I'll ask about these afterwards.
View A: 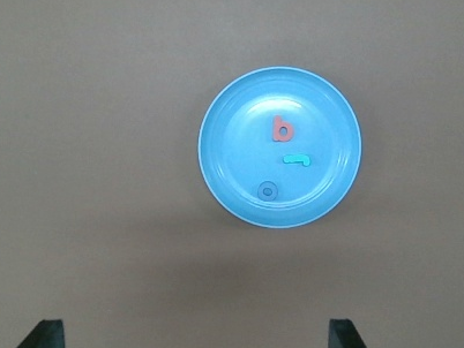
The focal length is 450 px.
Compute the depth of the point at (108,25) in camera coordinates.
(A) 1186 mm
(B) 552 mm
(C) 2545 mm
B
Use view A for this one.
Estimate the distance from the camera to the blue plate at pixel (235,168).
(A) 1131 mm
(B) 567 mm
B
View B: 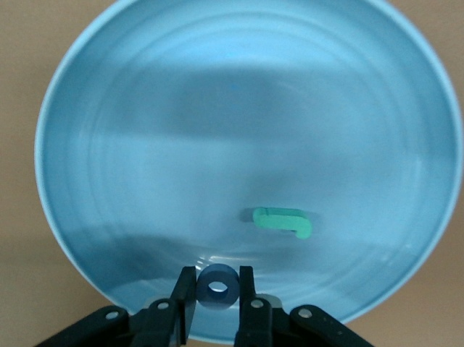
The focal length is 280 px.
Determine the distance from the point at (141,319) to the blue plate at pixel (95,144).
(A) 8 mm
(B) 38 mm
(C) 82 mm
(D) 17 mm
C
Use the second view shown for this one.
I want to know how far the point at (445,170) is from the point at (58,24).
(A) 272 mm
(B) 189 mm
B
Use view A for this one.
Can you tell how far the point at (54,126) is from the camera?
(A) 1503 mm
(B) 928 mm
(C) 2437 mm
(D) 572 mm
D
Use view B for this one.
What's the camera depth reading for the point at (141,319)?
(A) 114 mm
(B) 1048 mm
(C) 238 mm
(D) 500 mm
A
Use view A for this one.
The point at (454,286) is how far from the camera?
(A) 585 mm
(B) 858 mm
A
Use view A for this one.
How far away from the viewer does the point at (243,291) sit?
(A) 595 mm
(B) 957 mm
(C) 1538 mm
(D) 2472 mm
A
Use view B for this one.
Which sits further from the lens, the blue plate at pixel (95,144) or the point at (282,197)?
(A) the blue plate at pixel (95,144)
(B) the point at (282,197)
B
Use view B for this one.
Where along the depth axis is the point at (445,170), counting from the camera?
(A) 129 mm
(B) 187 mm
A
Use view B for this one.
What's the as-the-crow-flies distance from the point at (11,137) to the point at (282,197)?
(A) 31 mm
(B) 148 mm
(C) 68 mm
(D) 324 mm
B
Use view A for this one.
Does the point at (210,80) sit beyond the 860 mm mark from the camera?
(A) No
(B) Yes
A
